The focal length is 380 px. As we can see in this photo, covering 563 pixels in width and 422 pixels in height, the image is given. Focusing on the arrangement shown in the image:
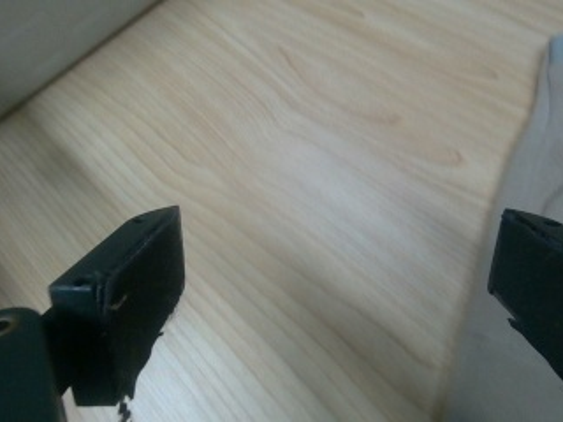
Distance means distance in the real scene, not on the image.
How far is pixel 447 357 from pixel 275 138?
14.4 centimetres

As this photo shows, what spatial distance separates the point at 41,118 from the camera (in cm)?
26.0

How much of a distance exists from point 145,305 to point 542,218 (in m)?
0.09

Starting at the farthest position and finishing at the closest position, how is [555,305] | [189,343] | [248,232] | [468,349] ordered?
1. [248,232]
2. [189,343]
3. [468,349]
4. [555,305]

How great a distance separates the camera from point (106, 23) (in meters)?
0.28

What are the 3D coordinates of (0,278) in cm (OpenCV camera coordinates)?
(-14.9, 3.6, 20.9)

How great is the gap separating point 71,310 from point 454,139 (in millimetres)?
198

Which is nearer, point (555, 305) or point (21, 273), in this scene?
point (555, 305)

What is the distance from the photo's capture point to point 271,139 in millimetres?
223

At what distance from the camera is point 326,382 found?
0.16 metres

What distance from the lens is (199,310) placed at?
18.4 centimetres

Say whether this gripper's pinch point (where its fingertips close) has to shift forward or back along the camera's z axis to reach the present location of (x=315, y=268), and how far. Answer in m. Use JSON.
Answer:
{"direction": "forward", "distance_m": 0.072}

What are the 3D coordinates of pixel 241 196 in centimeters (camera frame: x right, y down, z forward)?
(-2.1, -0.8, 20.9)

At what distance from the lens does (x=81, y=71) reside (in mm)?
275

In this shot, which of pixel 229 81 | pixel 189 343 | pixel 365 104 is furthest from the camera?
pixel 229 81

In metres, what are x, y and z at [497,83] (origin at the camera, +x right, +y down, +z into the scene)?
(0.126, -0.075, 0.216)

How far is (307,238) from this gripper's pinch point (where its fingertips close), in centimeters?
8.0

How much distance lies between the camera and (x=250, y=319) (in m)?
0.18

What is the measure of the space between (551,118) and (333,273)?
0.15 meters

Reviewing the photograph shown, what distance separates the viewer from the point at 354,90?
230 millimetres

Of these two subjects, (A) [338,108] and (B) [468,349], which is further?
(A) [338,108]

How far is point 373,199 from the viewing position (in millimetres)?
196

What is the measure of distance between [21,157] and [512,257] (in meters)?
0.27

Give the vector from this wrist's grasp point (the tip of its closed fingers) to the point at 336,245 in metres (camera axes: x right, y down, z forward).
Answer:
(0.014, 0.010, 0.076)

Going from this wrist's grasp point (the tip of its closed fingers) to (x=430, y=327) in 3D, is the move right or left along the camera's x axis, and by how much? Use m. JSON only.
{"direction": "right", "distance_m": 0.051}

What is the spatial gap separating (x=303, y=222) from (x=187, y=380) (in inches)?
3.58

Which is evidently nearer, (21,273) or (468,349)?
(468,349)
